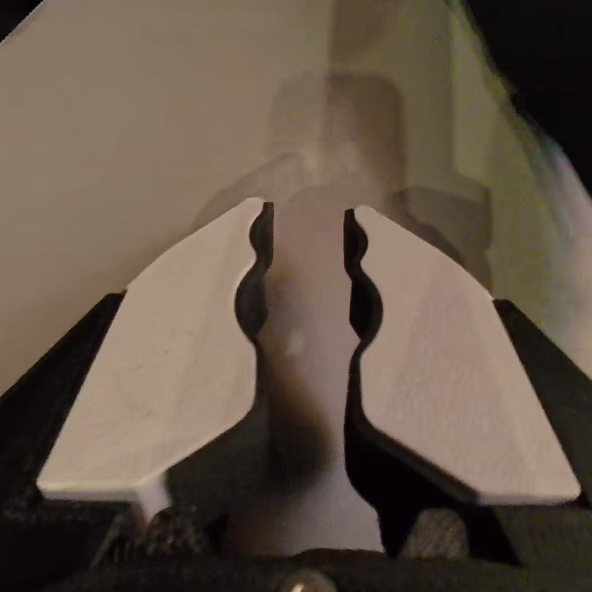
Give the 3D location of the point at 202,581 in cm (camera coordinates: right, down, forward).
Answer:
(-0.9, 2.8, 5.5)

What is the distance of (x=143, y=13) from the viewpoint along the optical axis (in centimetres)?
17.1

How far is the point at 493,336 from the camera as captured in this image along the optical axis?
0.088m

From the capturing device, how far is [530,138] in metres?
0.210

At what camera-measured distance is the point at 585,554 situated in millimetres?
61

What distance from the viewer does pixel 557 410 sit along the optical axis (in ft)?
0.249

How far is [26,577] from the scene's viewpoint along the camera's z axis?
6.0 centimetres

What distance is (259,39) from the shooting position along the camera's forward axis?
181 mm

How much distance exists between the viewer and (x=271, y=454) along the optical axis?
5.88 inches

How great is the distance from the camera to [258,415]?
76 mm
